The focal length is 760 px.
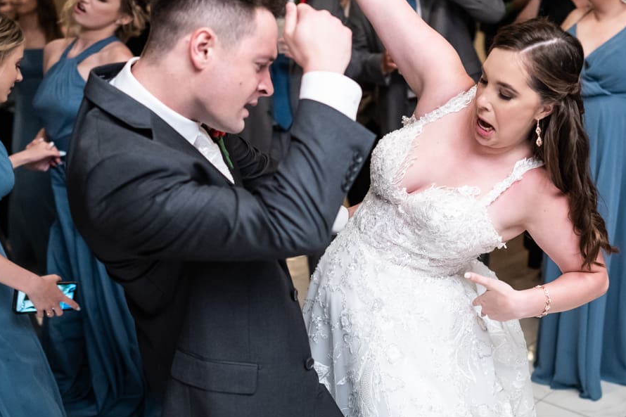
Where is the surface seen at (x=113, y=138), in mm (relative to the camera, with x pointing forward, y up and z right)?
(1258, 116, -327)

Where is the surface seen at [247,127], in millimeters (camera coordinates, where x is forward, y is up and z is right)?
(3150, 337, -269)

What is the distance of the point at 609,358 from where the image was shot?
10.0ft

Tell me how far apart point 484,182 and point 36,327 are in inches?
106

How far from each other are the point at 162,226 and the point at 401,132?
0.97m

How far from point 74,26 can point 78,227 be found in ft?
6.21

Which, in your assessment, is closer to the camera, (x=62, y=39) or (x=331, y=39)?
(x=331, y=39)

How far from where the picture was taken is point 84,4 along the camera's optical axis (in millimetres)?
2792

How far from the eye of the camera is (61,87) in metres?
2.76

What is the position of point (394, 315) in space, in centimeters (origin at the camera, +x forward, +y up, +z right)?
(187, -26, 20)

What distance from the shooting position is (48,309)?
197 centimetres

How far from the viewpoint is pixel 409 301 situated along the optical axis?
1.88 m

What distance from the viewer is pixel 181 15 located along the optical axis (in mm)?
1296

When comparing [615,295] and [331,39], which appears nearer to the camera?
[331,39]

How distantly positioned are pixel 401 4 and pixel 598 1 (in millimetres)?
1230

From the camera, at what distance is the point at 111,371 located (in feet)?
9.23

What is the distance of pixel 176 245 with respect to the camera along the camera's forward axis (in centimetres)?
121

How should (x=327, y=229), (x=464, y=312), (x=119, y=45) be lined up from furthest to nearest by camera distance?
(x=119, y=45)
(x=464, y=312)
(x=327, y=229)

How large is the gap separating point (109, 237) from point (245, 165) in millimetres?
582

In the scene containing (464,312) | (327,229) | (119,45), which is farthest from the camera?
(119,45)

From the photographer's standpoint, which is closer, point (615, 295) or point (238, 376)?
point (238, 376)

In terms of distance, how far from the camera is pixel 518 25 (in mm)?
1867

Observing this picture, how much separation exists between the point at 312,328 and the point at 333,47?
3.16 feet
